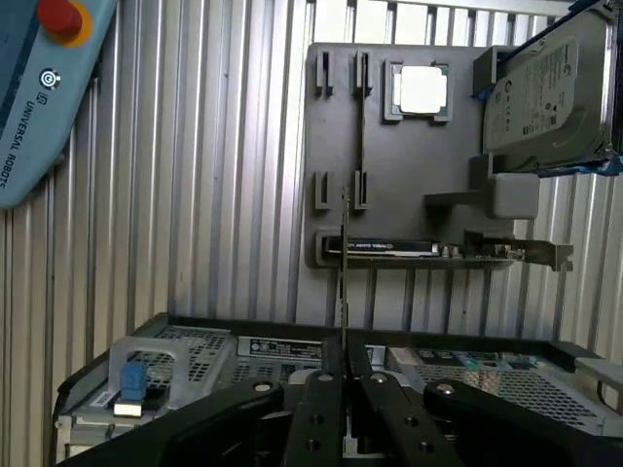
Let me know the depth of the spot at pixel <37, 104>. [mm]
322 mm.
Let me know the depth of the spot at pixel <176, 367>. [mm]
246 mm.
Let me know the depth of the grey holder at <409, 166>. [mm]
371 mm.
